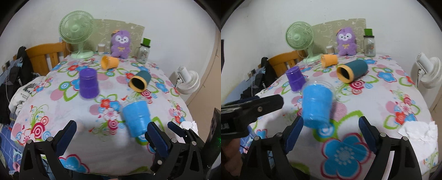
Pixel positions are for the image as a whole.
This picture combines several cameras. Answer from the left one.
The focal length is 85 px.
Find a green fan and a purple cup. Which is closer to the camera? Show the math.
Green fan: at (77, 33), depth ≈ 34.8 cm
Purple cup: at (88, 82), depth ≈ 22.5 cm
Compare the depths: 22.5 < 34.8
Closer: purple cup
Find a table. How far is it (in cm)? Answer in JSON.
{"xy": [69, 110], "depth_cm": 22.3}
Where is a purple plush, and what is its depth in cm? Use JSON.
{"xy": [120, 44], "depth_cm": 50.2}
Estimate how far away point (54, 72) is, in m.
0.36
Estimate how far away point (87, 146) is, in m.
0.16
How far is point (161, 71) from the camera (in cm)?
51.6
